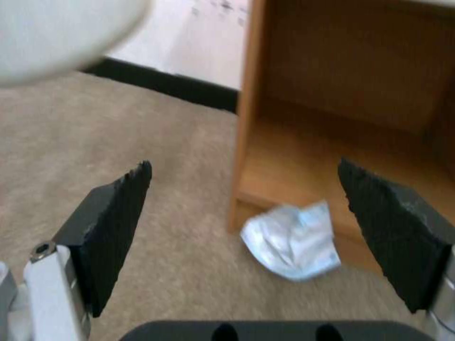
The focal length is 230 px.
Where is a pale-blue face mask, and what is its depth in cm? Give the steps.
Position in the image: (291, 241)
Edge pixels: (250, 252), (334, 234)
Size in pixels = √((334 − 250)² + (252 − 234)²) = 86 px
Real size ≈ 12.1 cm
Distance = focal length × real size ÷ size in pixels = 230 × 12.1 ÷ 86 = 32.4 cm
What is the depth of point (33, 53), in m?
0.202
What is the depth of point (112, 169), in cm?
45.8
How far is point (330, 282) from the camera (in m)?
0.356
